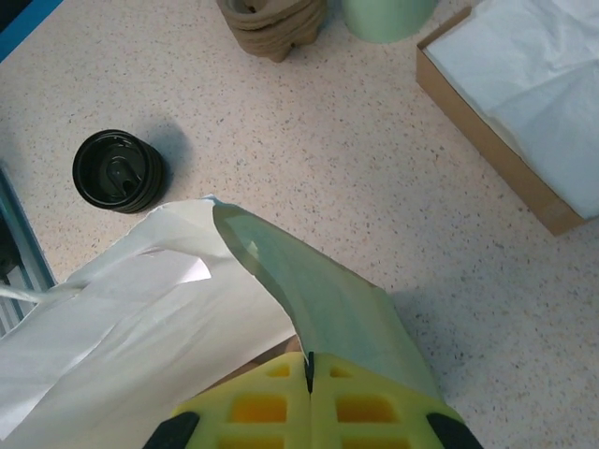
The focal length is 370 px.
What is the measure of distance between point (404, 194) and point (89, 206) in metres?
0.398

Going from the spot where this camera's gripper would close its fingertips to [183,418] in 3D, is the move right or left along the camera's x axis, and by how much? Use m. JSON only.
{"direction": "left", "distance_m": 0.021}

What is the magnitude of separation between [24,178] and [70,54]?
20.1 centimetres

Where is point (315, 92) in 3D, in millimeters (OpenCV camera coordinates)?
(17, -156, 418)

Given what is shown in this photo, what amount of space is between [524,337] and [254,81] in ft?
1.286

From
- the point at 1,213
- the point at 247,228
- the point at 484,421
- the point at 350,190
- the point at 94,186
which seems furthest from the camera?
the point at 1,213

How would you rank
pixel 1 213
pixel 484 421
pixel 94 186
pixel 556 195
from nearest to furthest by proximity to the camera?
pixel 556 195, pixel 484 421, pixel 94 186, pixel 1 213

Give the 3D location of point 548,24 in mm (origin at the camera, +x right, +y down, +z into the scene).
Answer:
(216, -178, 316)

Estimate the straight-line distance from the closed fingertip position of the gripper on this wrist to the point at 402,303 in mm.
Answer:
270

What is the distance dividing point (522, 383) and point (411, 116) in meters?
0.267

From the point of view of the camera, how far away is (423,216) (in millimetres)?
355

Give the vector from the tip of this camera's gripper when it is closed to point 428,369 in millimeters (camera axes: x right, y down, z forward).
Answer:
(111, 91, 229)

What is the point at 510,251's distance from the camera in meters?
0.327

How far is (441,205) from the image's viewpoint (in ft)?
1.156

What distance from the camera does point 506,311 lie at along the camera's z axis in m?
0.318

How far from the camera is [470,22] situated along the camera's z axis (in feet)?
1.093

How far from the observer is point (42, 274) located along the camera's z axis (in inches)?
18.82

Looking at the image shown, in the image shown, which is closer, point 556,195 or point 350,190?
point 556,195

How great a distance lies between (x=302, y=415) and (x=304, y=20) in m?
0.392

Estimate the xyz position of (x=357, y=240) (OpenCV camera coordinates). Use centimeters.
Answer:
(5.6, 1.3, 36.8)

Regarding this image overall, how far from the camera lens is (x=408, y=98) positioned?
1.261 ft

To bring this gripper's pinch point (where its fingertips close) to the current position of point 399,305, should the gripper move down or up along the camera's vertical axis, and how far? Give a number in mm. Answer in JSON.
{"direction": "down", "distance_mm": 38}

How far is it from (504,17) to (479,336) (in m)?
0.287

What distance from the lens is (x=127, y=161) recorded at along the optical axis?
1.383 ft

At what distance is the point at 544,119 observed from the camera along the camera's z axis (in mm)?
294

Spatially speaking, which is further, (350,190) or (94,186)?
(94,186)

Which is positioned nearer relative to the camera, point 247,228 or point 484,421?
point 247,228
